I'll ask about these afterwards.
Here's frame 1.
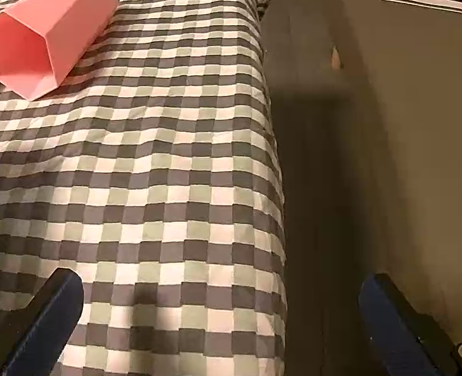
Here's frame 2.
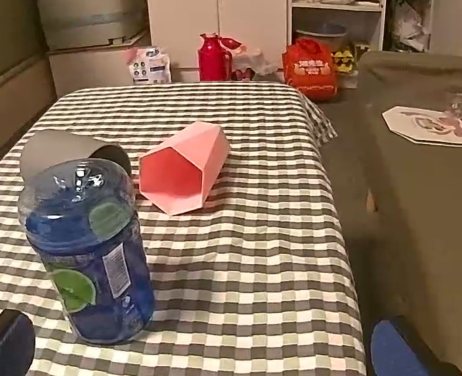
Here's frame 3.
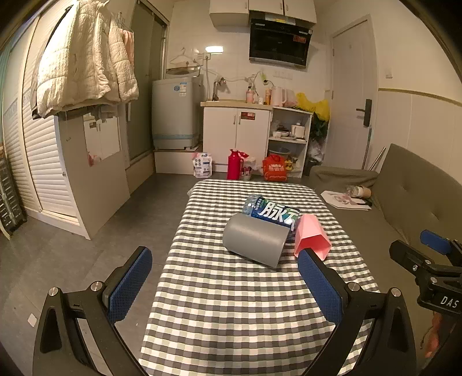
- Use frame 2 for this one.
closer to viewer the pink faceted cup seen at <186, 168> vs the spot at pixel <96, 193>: spot at pixel <96, 193>
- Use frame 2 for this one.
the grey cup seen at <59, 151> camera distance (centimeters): 34.8
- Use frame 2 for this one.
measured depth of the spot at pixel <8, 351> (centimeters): 8.3
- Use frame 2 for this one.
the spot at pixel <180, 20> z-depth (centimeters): 189.0
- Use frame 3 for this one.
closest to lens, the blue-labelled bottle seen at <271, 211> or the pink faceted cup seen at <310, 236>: pink faceted cup
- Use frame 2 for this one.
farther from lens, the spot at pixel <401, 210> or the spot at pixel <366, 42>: spot at pixel <366, 42>
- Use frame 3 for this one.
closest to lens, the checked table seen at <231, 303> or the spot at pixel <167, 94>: checked table seen at <231, 303>
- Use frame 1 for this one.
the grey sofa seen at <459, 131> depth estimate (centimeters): 46.0
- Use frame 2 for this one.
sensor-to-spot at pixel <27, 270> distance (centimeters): 30.8
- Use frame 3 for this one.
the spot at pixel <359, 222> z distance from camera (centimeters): 73.6
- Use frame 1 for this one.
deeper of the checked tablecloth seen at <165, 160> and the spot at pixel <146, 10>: spot at pixel <146, 10>
